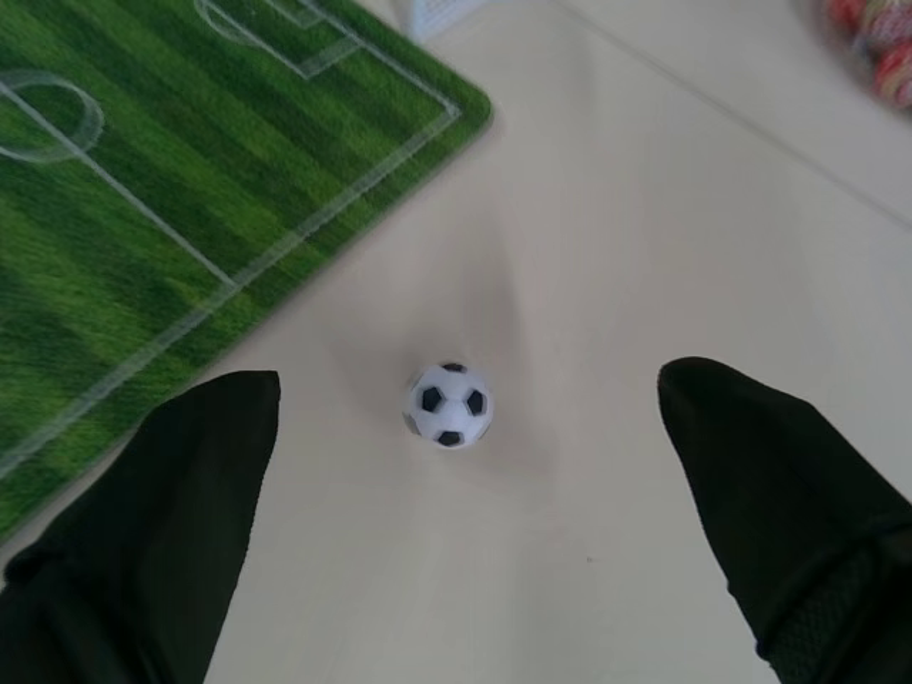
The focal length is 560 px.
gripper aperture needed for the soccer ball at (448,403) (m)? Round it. Probably around 0.02 m.
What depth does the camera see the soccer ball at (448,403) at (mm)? Its depth is about 135 mm.
